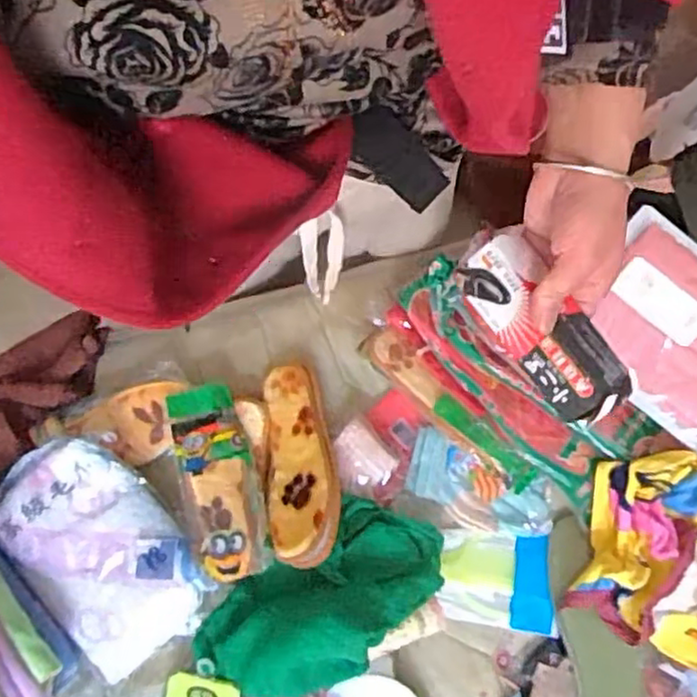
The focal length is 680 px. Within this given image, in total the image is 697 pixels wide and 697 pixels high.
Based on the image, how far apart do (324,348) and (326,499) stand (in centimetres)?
16.8

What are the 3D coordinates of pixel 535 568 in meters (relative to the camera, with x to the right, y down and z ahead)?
(0.176, 0.208, 0.644)

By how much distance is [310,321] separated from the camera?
0.712 meters

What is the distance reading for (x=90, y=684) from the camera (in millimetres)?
608

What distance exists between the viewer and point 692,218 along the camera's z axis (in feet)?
2.110

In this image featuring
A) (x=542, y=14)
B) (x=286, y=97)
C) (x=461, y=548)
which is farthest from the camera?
(x=461, y=548)

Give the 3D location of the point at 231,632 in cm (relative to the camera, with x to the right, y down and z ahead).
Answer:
(-10.4, 25.3, 60.9)

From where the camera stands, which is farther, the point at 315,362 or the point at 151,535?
the point at 315,362

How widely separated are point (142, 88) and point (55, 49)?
4.1 centimetres

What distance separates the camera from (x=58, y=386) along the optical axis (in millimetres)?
666

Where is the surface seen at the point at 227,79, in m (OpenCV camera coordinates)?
(-0.051, -0.112, 0.285)

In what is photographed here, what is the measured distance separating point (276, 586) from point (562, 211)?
416 millimetres

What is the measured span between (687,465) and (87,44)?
0.593m

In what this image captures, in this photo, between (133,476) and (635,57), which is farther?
(133,476)

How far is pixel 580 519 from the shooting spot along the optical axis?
645 mm

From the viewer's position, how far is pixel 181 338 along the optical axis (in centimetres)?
70.4

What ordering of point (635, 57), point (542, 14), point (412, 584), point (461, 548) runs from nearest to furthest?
point (542, 14)
point (635, 57)
point (412, 584)
point (461, 548)

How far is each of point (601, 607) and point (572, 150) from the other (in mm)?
412

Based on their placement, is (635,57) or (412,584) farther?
(412,584)

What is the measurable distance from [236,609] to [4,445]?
26.2cm

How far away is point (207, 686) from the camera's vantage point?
23.26 inches

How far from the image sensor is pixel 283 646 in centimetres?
58.0

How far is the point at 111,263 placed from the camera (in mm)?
277
